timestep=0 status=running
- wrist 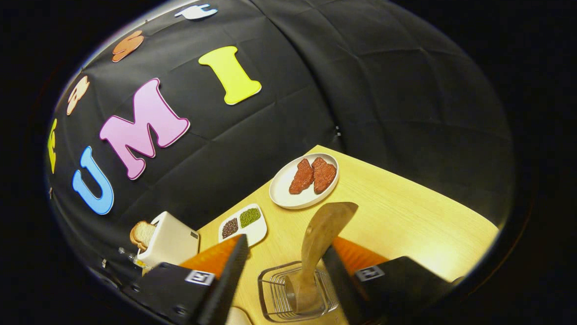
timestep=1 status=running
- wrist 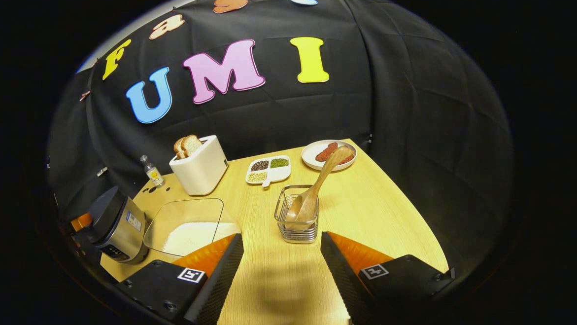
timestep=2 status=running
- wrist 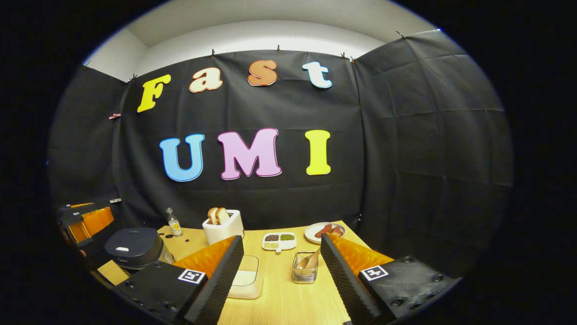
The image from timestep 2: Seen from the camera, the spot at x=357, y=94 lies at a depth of 113.3 cm.
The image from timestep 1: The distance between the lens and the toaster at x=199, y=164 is 44.8 cm.
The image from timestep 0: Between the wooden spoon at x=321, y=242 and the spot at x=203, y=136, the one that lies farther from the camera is the spot at x=203, y=136.
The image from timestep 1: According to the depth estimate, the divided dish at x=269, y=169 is 55.7 cm from the camera.
